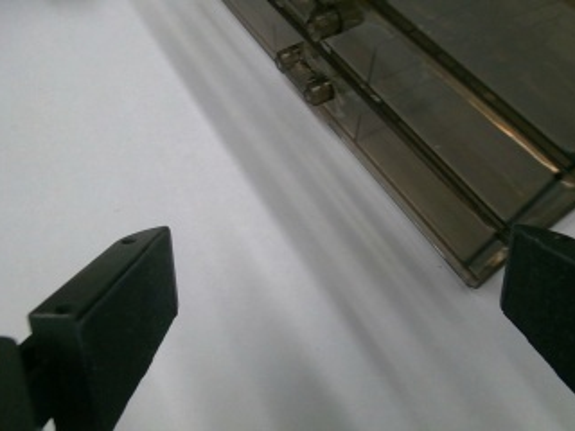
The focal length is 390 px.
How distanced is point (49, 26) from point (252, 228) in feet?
0.59

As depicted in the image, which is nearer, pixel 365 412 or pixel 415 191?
pixel 365 412

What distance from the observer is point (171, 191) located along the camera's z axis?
0.17m

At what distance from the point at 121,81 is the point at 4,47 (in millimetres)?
73

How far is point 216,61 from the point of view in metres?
0.21

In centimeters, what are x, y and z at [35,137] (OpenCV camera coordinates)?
(-12.0, -3.7, 19.0)

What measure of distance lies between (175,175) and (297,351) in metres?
0.09

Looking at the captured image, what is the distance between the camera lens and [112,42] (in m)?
0.22

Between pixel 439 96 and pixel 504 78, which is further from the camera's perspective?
pixel 439 96

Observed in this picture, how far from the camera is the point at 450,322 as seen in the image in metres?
0.14

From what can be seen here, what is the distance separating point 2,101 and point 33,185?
0.193ft

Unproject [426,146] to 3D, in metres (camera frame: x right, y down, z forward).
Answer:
(0.049, -0.024, 0.135)

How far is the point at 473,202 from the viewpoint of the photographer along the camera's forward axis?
127 mm

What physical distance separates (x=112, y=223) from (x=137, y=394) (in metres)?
0.07

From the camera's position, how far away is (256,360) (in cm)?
14.1

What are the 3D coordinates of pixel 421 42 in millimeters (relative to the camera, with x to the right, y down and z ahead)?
(40, -52, 114)

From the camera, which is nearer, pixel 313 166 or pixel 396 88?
pixel 396 88

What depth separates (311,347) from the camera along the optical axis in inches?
5.60

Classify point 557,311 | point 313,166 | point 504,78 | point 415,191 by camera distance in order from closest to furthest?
point 557,311 < point 504,78 < point 415,191 < point 313,166

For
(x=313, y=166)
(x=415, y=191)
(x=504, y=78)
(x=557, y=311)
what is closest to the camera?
(x=557, y=311)

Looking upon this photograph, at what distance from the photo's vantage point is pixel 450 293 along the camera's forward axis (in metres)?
0.15

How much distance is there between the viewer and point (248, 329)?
0.479ft
